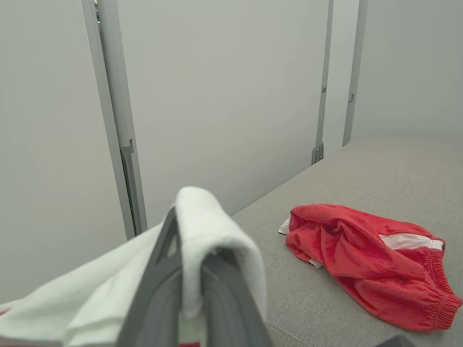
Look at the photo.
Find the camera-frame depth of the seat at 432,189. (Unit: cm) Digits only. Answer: 70.3
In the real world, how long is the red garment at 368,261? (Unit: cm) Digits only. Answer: 25.6
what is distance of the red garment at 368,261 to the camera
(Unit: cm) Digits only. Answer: 41.0
